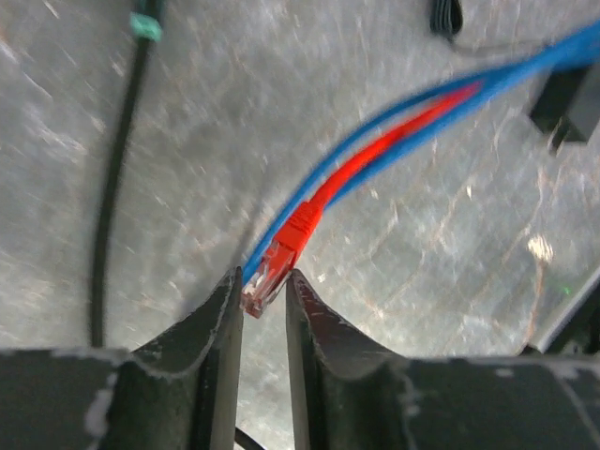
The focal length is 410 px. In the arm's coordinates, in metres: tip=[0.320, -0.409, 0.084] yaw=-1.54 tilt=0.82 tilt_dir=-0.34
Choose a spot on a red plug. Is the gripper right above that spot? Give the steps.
Red plug: pixel (276, 260)
Where the gripper would land: (217, 244)
Offset right in the image ≈ -0.001 m
Offset up in the image ≈ 0.008 m (measured in the arm's xy plane; from this camera angle, the point appears below the landing spot)
Image right, in the arm's axes = (cos(yaw), sin(yaw)) = (cos(-1.54), sin(-1.54)) = (0.031, -1.000)
Image up, in the arm's axes = (-sin(yaw), cos(yaw)) = (1.000, 0.031)
Move = offset right * image right + offset up * image up = -0.001 * (0.031, -1.000) + 0.008 * (1.000, 0.031) = (0.008, 0.001) m
Goal = tip + move = (0.320, -0.409) + (0.008, 0.001) = (0.328, -0.408) m
Length of the move = sqrt(0.008^2 + 0.001^2) = 0.008 m
Lined up (within 0.02 m)? 0.008 < 0.02, so yes
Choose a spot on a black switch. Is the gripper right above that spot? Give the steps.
Black switch: pixel (579, 89)
Where the gripper would land: (217, 244)
Offset right in the image ≈ 0.239 m
Offset up in the image ≈ 0.093 m
Image right, in the arm's axes = (cos(yaw), sin(yaw)) = (cos(-1.54), sin(-1.54)) = (0.031, -1.000)
Image up, in the arm's axes = (-sin(yaw), cos(yaw)) = (1.000, 0.031)
Move = offset right * image right + offset up * image up = 0.239 * (0.031, -1.000) + 0.093 * (1.000, 0.031) = (0.100, -0.236) m
Goal = tip + move = (0.320, -0.409) + (0.100, -0.236) = (0.420, -0.645) m
Length of the move = sqrt(0.100^2 + (-0.236)^2) = 0.256 m
Lined up (within 0.02 m)? 0.256 >= 0.02, so no
